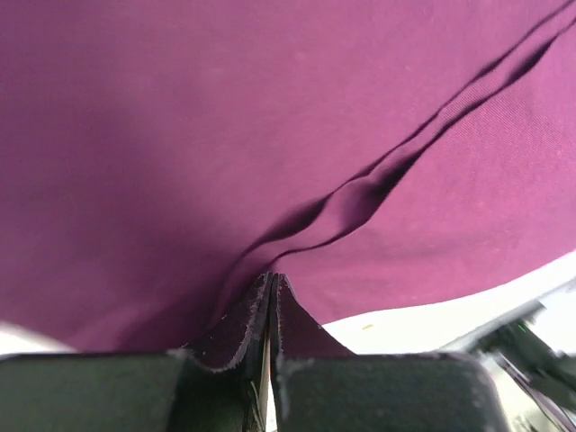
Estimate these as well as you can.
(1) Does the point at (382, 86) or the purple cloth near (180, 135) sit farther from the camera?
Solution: point at (382, 86)
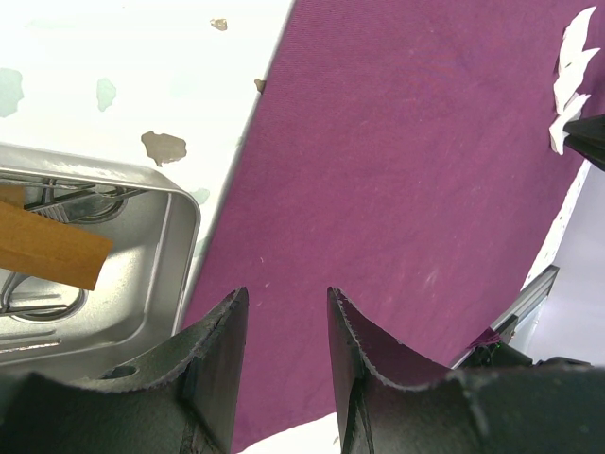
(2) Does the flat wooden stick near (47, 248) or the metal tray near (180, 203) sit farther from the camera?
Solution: metal tray
